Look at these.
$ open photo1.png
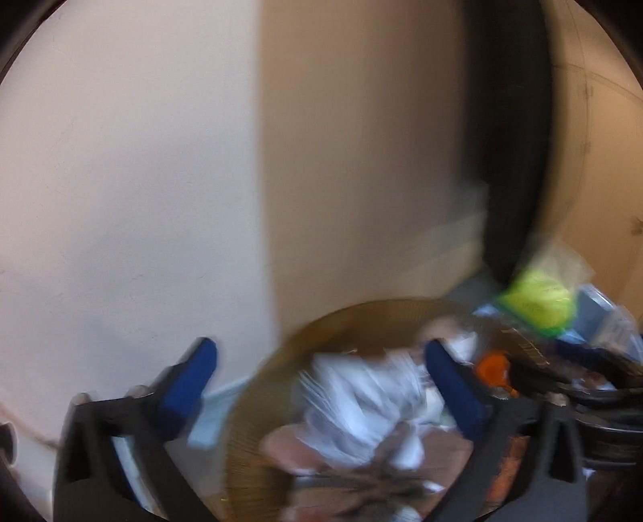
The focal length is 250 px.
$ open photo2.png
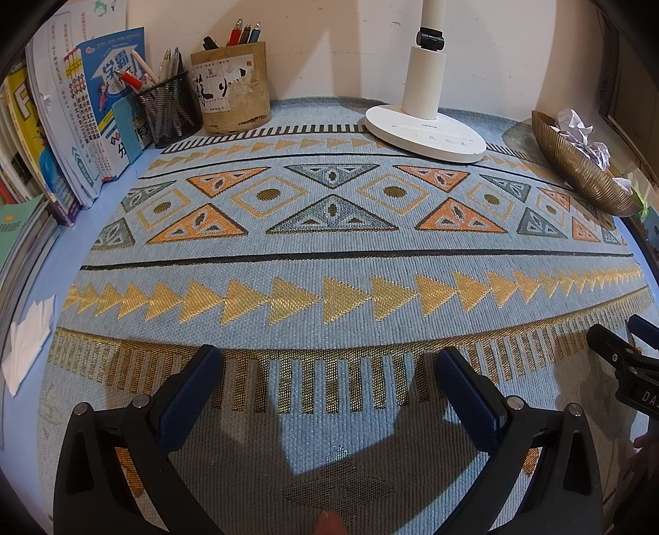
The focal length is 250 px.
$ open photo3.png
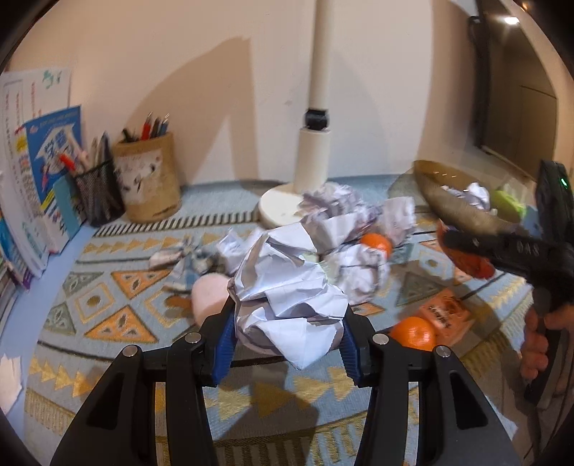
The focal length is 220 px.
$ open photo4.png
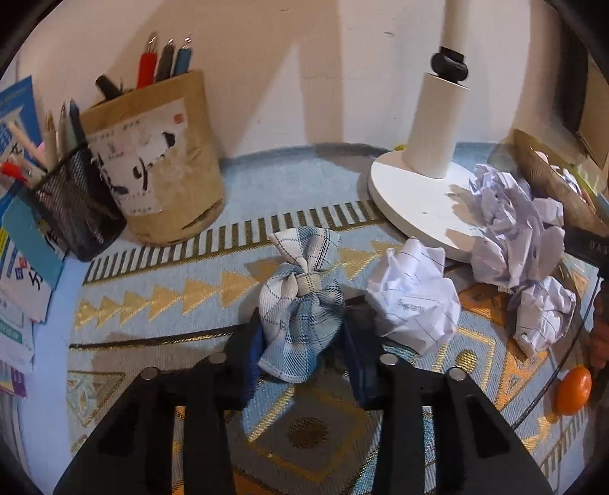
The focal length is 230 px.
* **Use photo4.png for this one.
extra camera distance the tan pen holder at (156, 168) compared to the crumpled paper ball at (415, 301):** 1 in
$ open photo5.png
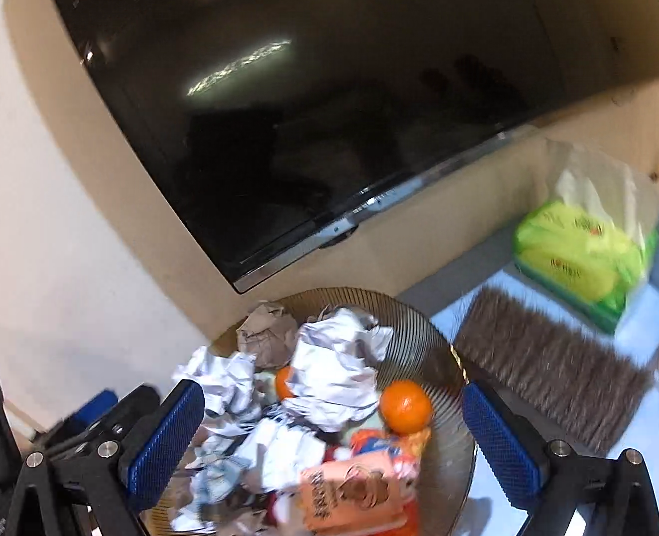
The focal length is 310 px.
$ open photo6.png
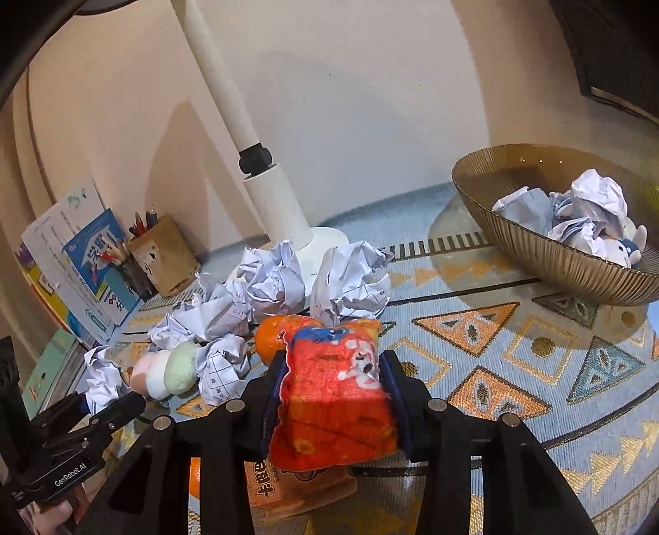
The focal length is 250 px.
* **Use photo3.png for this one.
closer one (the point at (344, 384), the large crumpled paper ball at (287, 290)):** the large crumpled paper ball at (287, 290)
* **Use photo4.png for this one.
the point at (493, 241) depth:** 5 in
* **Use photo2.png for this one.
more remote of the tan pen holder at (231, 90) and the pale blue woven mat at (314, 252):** the tan pen holder
